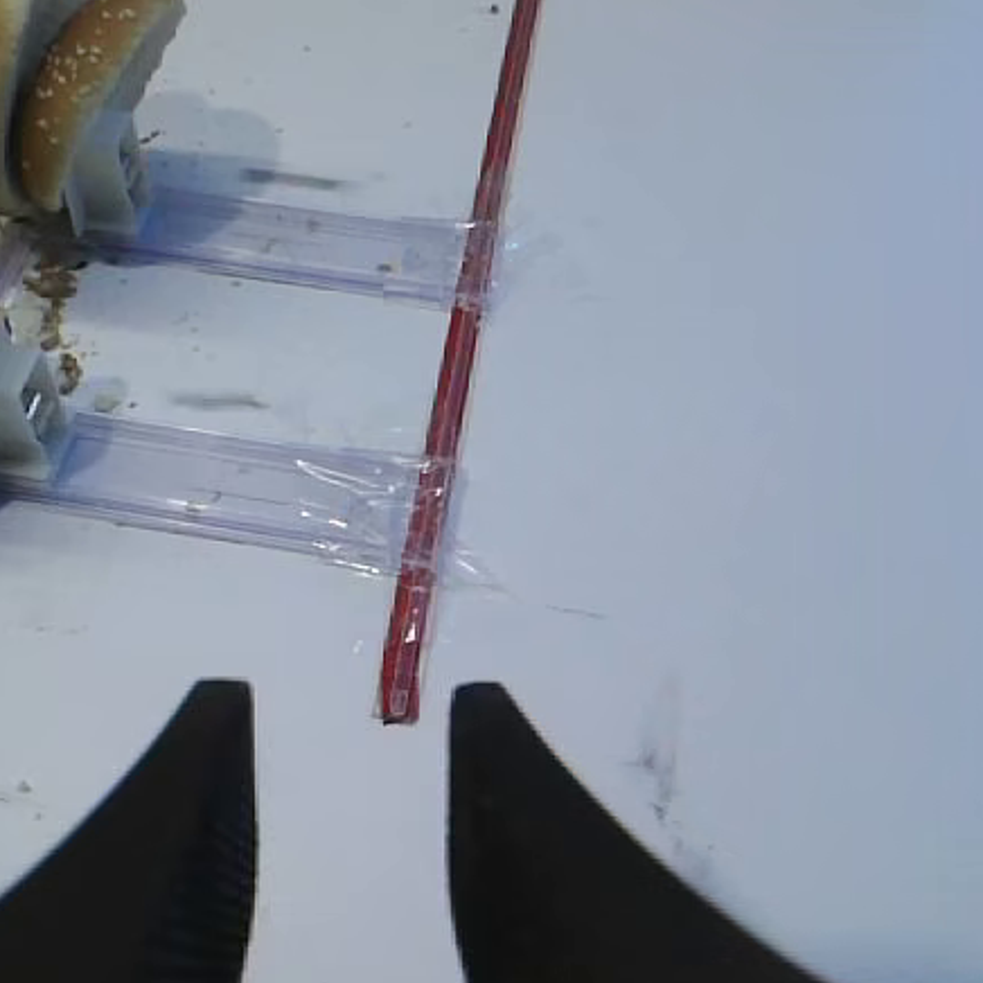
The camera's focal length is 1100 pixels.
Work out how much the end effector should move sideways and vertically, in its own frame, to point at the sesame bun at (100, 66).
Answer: 7.3 centimetres left, 6.3 centimetres up
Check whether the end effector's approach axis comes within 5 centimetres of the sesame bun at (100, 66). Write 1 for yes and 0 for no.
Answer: 0
